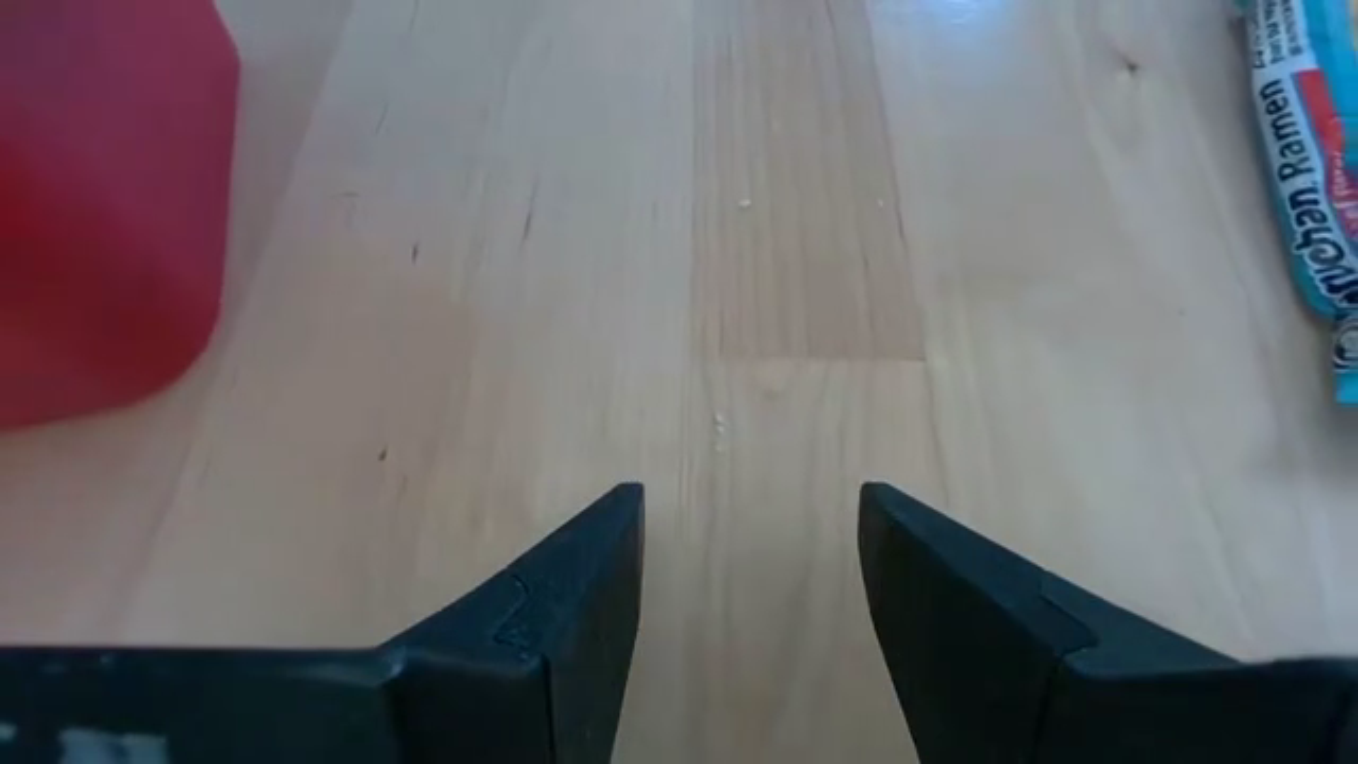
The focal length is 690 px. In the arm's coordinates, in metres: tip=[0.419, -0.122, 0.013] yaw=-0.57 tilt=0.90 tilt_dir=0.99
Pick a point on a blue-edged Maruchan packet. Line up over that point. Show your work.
Blue-edged Maruchan packet: pixel (1303, 54)
Going straight down, the gripper lands at: (741, 539)
Gap right in the picture ≈ 0.129 m
Gap up in the picture ≈ 0.104 m
Picture right, in the arm's axes = (cos(yaw), sin(yaw)) = (cos(-0.57), sin(-0.57)) = (0.842, -0.540)
Picture up, in the arm's axes = (-sin(yaw), cos(yaw)) = (0.540, 0.842)
Move = gap right · picture right + gap up · picture up = 0.129 · (0.842, -0.540) + 0.104 · (0.540, 0.842) = (0.165, 0.018) m
Target = tip + move = (0.419, -0.122) + (0.165, 0.018) = (0.584, -0.104) m
Distance to move = √(0.165² + 0.018²) = 0.166 m
Already lined up (within 0.02 m)? 0.166 ≥ 0.02, so no
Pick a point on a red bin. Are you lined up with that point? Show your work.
Red bin: pixel (119, 66)
Going straight down, the gripper lands at: (741, 539)
Gap right in the picture ≈ -0.114 m
Gap up in the picture ≈ 0.074 m
Picture right, in the arm's axes = (cos(yaw), sin(yaw)) = (cos(-0.57), sin(-0.57)) = (0.842, -0.540)
Picture up, in the arm's axes = (-sin(yaw), cos(yaw)) = (0.540, 0.842)
Move = gap right · picture right + gap up · picture up = -0.114 · (0.842, -0.540) + 0.074 · (0.540, 0.842) = (-0.056, 0.124) m
Target = tip + move = (0.419, -0.122) + (-0.056, 0.124) = (0.363, 0.002) m
Distance to move = √((-0.056)² + 0.124²) = 0.136 m
Lined up (within 0.02 m)? 0.136 ≥ 0.02, so no
